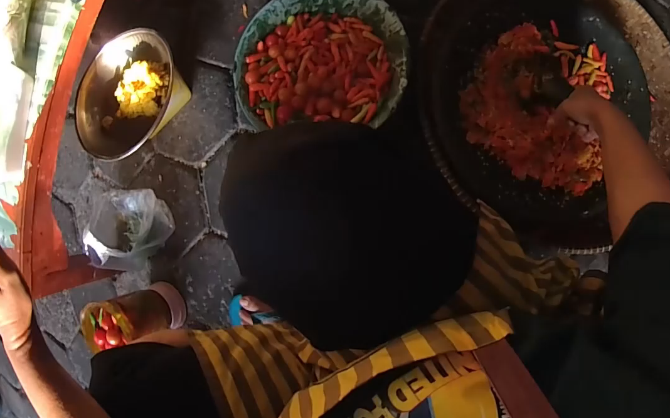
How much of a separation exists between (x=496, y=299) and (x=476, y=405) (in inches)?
4.89

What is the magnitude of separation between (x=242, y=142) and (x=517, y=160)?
1.468ft

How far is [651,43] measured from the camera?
542 mm

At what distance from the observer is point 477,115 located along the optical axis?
574mm

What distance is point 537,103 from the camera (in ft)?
1.91

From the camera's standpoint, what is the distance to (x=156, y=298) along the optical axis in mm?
687

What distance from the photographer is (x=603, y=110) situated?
15.54 inches

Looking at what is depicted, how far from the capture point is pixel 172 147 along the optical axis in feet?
2.40

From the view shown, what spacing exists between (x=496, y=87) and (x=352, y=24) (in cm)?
27.9

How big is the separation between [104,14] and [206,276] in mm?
665

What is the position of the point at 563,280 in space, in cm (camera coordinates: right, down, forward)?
(23.9, 8.3, 35.7)

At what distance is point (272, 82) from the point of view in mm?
610

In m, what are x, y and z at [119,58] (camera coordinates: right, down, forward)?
(-0.462, -0.282, 0.660)

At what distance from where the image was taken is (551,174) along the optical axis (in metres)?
0.56

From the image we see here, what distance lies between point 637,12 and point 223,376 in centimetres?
93.8

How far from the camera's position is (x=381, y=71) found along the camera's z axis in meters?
0.62

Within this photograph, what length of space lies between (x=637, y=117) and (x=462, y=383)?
61.1 centimetres

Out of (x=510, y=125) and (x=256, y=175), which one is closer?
(x=256, y=175)

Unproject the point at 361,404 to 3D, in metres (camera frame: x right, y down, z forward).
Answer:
(0.012, 0.136, 0.245)
